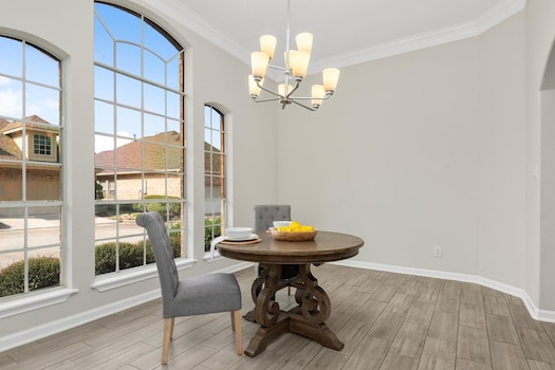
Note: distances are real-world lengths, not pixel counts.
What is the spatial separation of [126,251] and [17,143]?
4.25ft

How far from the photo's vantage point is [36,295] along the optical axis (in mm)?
2362

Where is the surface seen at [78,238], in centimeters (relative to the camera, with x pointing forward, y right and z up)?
(258, -167, -45)

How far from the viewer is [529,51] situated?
121 inches

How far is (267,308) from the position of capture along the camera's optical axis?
7.27 ft

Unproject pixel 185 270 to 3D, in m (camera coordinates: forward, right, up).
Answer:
(3.50, -1.06, -0.99)

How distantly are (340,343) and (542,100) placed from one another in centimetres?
267

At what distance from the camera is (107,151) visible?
2.97 m

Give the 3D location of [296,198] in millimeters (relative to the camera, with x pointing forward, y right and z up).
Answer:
(5006, 316, -223)

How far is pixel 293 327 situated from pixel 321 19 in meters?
3.35

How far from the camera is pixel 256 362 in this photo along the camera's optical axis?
195 centimetres

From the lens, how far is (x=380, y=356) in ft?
6.57

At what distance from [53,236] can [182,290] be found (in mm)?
1340

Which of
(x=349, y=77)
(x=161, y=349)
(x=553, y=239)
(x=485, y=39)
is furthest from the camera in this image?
(x=349, y=77)

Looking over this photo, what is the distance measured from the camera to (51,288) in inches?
97.6

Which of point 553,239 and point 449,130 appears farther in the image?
point 449,130

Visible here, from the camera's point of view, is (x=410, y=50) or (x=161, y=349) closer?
(x=161, y=349)

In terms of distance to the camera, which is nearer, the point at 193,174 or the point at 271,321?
the point at 271,321

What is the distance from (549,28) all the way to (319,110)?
284 centimetres

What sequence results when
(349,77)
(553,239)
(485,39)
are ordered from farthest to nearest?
1. (349,77)
2. (485,39)
3. (553,239)

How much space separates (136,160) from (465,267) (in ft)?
13.3

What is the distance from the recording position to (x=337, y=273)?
4.14 m

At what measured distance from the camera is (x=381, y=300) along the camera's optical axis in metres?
3.08
